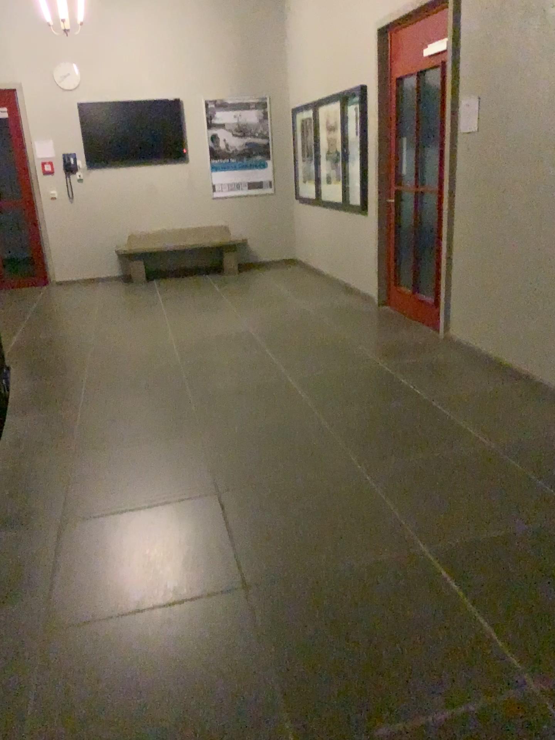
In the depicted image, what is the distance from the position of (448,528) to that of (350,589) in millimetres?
533

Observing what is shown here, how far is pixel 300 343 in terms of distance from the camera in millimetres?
4812

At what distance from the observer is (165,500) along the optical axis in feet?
9.06

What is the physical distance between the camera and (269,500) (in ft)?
8.83

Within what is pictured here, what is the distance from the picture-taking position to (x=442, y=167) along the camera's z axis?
4.52 meters

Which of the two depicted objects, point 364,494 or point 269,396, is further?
point 269,396

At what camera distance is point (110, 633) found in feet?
6.51

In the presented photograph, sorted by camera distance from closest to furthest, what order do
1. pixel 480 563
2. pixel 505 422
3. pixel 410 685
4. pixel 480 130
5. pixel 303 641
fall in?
pixel 410 685
pixel 303 641
pixel 480 563
pixel 505 422
pixel 480 130

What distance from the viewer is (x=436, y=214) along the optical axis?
4.66 metres

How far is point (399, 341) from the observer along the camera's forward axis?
470 centimetres

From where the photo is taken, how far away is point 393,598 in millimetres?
2055

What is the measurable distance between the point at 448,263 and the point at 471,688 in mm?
3393

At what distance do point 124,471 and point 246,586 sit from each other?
1.12 m

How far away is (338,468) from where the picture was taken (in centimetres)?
293

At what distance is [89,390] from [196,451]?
4.28 feet

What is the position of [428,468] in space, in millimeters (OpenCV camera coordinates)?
(710, 498, 2873)

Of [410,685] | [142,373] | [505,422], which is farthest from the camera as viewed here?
[142,373]

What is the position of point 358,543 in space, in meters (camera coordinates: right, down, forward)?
(0.32, 0.70, 2.35)

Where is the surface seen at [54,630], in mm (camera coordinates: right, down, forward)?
(-726, 880, 2012)

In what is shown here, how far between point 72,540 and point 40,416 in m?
1.46

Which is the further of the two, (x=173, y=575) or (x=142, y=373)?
(x=142, y=373)

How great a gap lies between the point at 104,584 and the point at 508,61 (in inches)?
139

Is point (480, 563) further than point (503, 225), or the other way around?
point (503, 225)
